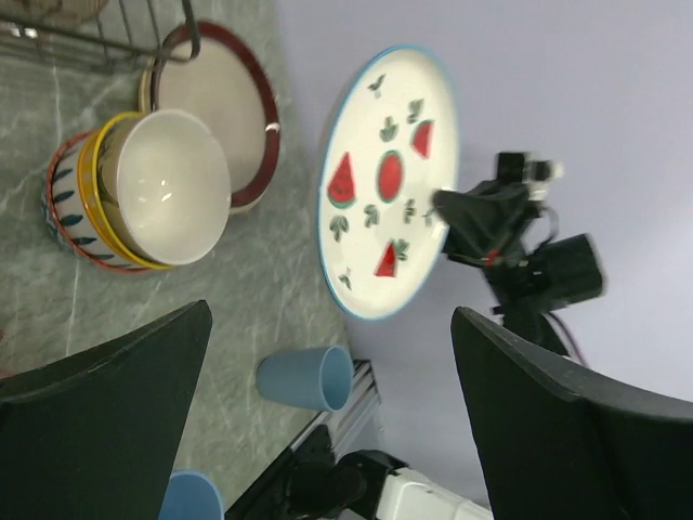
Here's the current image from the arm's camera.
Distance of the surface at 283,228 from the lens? 24.9 inches
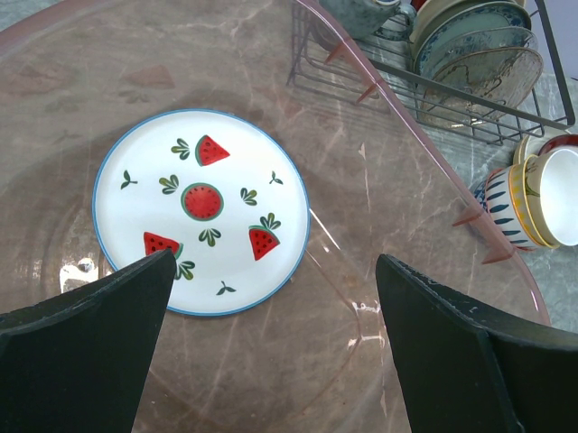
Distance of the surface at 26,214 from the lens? 11.7 inches
